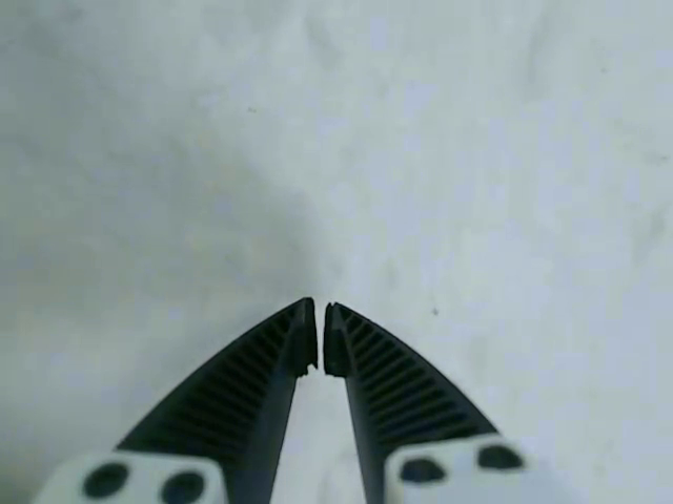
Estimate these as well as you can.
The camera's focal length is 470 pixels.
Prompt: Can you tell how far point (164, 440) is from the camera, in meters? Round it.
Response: Around 0.08 meters.

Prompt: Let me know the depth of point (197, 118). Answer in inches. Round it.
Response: Around 5 inches.

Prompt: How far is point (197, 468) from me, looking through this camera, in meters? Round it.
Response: Around 0.07 meters.

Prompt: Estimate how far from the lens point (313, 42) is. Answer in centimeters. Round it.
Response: Around 12 centimeters.

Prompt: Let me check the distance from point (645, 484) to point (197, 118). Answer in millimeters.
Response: Around 184 millimeters.

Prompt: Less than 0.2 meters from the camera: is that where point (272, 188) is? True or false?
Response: True.

